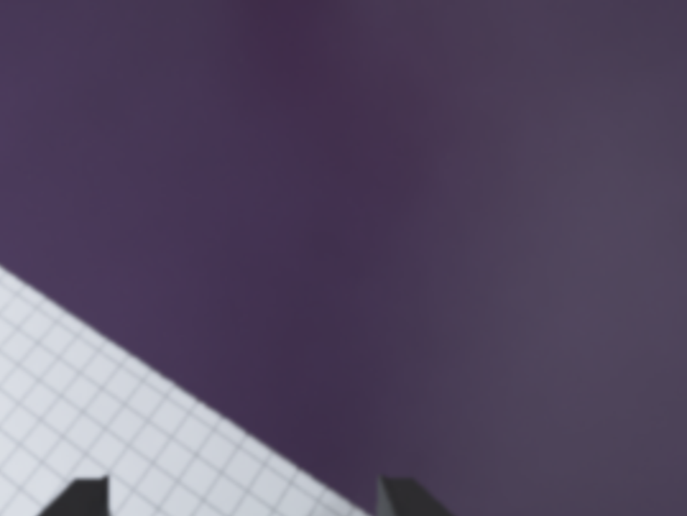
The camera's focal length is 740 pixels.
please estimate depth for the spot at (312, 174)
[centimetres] I'd say 146.9 centimetres.
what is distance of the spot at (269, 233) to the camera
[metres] About 1.387 metres from the camera.
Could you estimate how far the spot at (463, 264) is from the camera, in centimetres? Estimated at 140.1 centimetres.
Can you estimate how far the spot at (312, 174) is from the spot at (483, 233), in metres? It's about 0.342 metres.
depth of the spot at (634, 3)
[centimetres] Estimated at 182.9 centimetres.
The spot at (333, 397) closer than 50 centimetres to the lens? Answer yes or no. No
